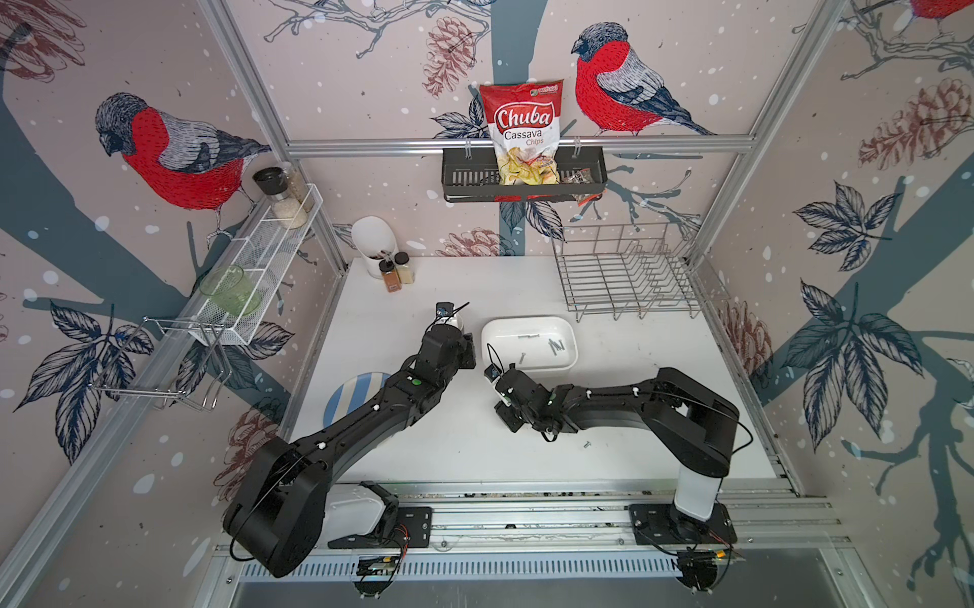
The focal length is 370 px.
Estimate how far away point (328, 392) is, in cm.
93.9
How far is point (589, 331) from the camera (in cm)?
105.8
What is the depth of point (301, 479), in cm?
41.6
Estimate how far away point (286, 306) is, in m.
0.992
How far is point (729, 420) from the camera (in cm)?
47.0
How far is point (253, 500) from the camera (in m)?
0.424
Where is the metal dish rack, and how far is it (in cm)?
(642, 269), 112.6 cm
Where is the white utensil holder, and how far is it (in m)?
(373, 236), 1.139 m
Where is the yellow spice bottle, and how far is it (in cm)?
(402, 257), 112.5 cm
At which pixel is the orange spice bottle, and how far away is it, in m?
(391, 277), 1.123 m
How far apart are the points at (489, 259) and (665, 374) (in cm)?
81.8
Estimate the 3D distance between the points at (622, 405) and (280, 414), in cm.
85.5
